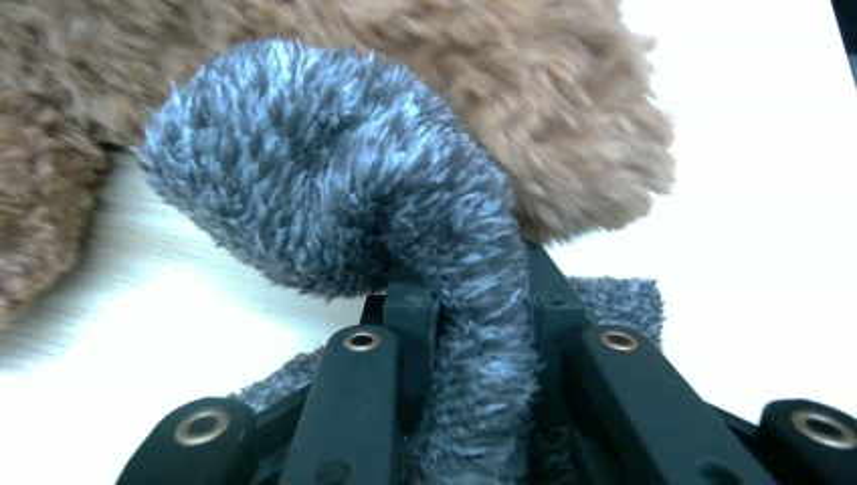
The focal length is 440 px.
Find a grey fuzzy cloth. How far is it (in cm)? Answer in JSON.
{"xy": [308, 152], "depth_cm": 7.8}
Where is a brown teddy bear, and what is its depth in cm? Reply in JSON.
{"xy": [534, 65], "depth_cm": 8.7}
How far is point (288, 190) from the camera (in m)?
0.08
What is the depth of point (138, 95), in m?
0.12
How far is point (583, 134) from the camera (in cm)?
8.8
